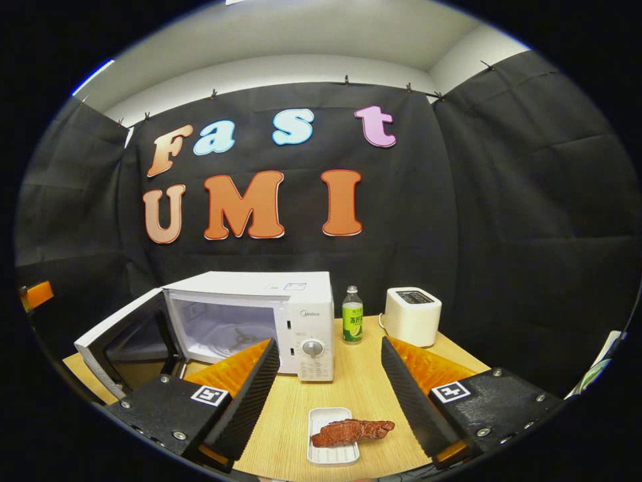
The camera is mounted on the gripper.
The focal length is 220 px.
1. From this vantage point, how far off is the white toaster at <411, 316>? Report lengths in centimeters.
That's 47.0 cm.
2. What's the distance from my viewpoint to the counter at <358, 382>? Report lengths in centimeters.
Roughly 36.6 cm.
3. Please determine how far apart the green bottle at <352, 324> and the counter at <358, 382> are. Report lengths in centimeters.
About 20.5 cm apart.
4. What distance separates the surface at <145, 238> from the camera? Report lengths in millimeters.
About 762 mm.
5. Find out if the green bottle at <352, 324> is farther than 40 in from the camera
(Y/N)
N
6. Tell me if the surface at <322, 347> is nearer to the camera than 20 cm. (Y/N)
N
